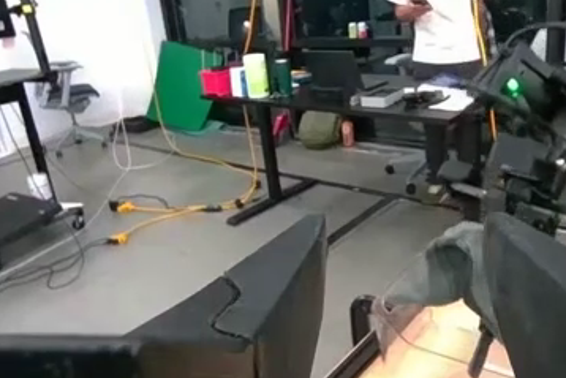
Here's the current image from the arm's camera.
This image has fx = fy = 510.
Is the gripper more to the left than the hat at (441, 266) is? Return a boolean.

true

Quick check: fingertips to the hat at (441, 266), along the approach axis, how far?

359 millimetres

